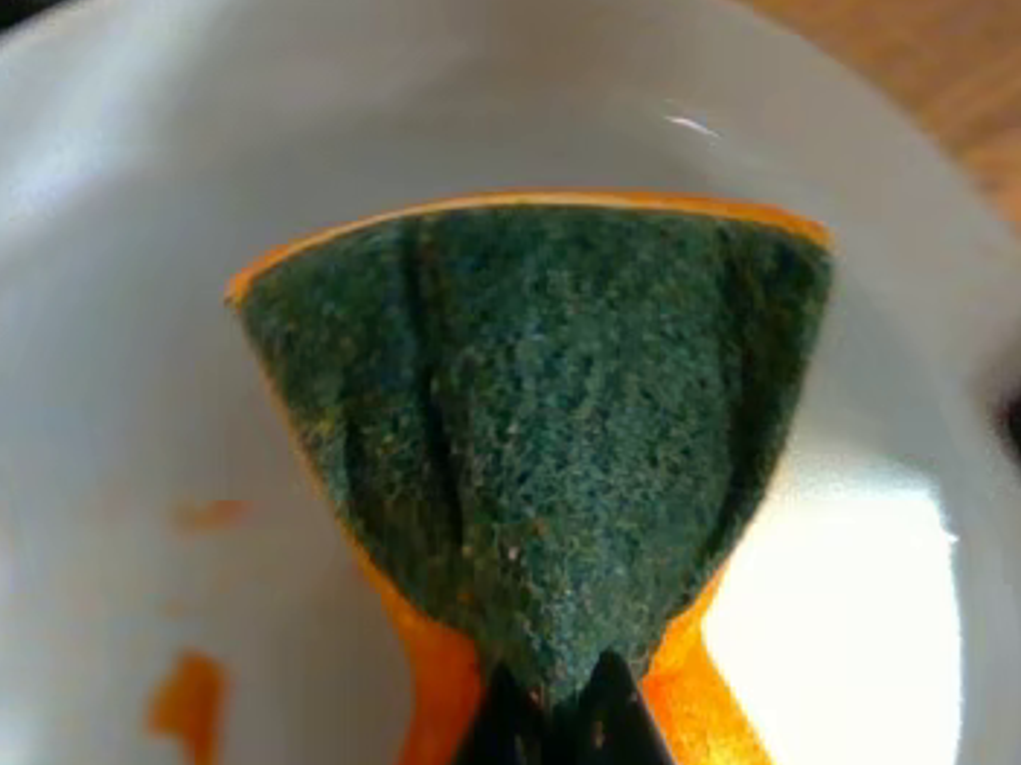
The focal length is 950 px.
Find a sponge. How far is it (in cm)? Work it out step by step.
Position in the image: (530, 347)
Opposite edges: (338, 511), (819, 318)
Apparent size = sqrt((819 - 338)^2 + (511 - 318)^2) = 518 px
Real size: about 5.3 cm
Distance from the camera = focal length * real size / apparent size = 950 * 5.3 / 518 = 9.7 cm
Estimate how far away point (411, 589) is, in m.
0.091
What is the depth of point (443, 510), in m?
0.091
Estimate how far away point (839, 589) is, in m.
0.165
